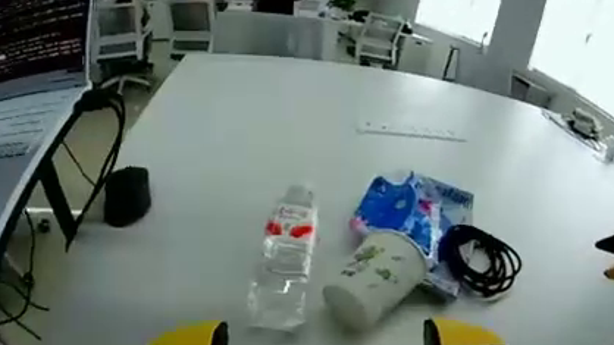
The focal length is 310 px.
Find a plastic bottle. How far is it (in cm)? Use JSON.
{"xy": [284, 254], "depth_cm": 25.7}
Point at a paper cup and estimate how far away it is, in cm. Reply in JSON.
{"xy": [372, 276], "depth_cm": 24.5}
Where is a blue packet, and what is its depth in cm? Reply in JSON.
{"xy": [413, 207], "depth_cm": 35.6}
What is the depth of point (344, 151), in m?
0.530
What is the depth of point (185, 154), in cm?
44.0
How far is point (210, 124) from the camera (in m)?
0.534
